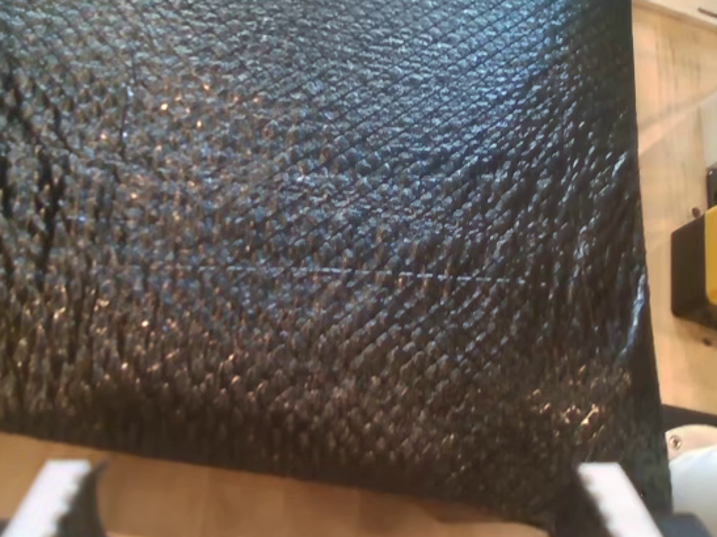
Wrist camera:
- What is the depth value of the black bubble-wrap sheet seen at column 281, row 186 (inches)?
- ~16 inches
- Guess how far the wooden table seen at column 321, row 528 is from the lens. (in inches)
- ~17 inches
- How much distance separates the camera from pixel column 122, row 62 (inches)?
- ~16 inches
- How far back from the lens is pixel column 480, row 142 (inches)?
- ~18 inches
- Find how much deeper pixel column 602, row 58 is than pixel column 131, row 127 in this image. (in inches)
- ~6 inches
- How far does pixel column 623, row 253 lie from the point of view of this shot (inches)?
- ~18 inches
